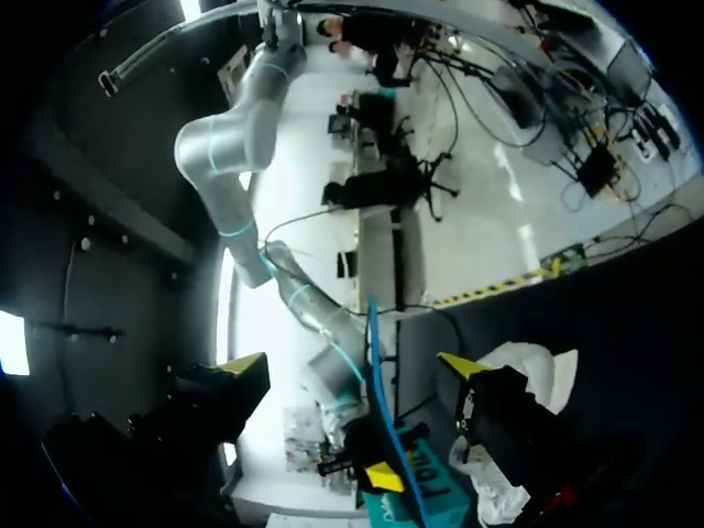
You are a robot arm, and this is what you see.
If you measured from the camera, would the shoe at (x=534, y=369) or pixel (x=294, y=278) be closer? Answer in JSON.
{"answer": "shoe at (x=534, y=369)"}
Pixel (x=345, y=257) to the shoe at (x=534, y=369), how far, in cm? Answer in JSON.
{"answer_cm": 286}
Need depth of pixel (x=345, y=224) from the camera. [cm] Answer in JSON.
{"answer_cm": 336}
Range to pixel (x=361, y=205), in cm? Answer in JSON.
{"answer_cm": 190}
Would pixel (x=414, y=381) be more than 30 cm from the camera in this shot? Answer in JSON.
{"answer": true}
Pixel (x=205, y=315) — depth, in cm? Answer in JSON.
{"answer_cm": 264}
